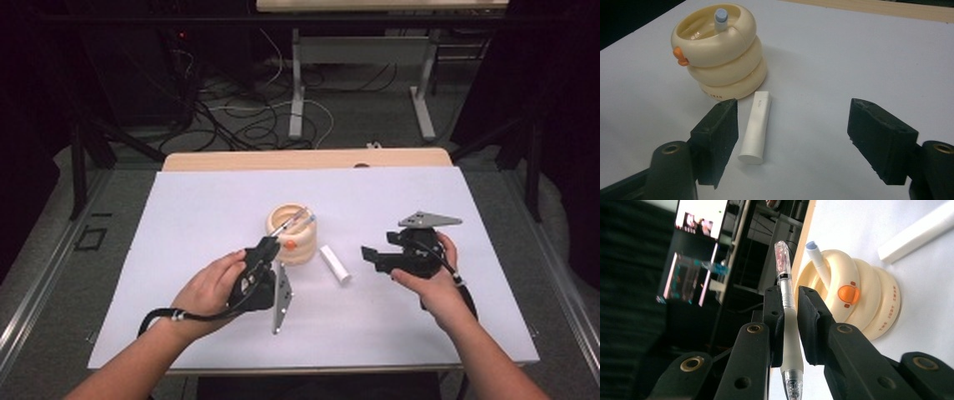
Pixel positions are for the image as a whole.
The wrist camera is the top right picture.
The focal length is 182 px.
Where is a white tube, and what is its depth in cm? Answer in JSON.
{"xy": [756, 125], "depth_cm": 20.2}
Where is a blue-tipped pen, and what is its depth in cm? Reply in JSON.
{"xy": [721, 18], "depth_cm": 16.9}
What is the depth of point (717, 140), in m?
0.073
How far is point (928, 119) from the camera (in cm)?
19.6
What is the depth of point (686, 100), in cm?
27.4
